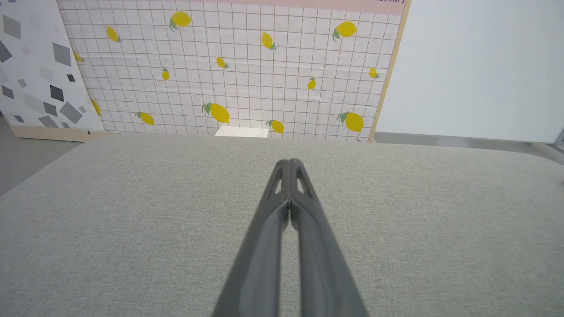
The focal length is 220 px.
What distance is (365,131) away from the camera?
3.208ft

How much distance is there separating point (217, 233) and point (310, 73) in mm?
759

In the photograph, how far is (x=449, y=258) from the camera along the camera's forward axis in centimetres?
23.0

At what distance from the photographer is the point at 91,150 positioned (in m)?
0.42

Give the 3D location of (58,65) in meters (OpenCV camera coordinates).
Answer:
(-0.946, -0.363, 0.878)

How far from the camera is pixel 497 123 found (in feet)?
3.59

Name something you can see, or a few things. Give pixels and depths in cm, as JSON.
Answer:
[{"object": "panel", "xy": [247, 66], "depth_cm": 85.9}]

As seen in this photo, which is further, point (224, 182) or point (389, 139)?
point (389, 139)

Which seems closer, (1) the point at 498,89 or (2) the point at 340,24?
(2) the point at 340,24

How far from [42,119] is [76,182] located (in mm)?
1152

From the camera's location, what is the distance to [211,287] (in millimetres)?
201

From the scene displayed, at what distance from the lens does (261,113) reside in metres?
0.96

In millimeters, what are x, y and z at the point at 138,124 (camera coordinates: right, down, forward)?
(-680, -124, 1027)

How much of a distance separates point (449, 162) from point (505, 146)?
3.941 feet

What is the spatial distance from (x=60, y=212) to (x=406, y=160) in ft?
1.80

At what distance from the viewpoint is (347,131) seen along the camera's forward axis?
98.5 centimetres

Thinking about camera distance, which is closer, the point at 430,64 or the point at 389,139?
the point at 430,64

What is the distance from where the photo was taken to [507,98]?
1.02 meters
